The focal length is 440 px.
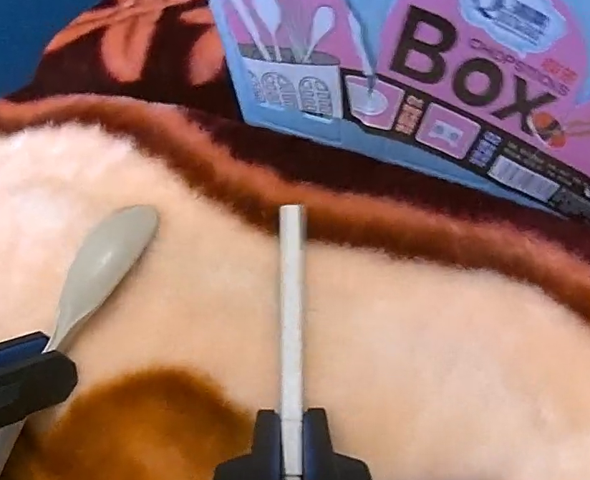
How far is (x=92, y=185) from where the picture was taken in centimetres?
18.3

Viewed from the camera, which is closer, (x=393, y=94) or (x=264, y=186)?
(x=393, y=94)

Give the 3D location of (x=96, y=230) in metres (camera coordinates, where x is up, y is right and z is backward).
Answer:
(0.006, -0.077, -0.159)

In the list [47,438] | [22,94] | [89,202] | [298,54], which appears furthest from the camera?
[22,94]

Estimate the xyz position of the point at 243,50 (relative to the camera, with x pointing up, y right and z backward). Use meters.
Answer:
(0.075, -0.020, -0.160)

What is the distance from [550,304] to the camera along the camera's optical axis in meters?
0.127

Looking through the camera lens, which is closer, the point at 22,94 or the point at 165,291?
the point at 165,291

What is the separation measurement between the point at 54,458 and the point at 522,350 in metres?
0.157

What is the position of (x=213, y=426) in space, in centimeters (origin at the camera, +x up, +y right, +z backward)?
(-5.4, -2.4, -12.0)

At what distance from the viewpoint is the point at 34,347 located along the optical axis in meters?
0.133

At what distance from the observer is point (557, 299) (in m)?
0.127

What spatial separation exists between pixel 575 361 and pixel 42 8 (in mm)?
727

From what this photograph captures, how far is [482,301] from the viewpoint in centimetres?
13.1

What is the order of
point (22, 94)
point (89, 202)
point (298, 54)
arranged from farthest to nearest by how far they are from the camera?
point (22, 94), point (89, 202), point (298, 54)

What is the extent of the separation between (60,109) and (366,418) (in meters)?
0.230

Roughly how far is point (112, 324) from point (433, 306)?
108mm

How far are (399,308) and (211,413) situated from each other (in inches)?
2.59

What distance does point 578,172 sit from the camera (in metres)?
0.131

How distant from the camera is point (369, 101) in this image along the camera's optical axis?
0.489 feet

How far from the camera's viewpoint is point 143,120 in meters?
0.203

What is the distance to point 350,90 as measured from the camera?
0.151m

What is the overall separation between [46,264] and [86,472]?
0.089 m

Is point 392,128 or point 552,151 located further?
point 392,128
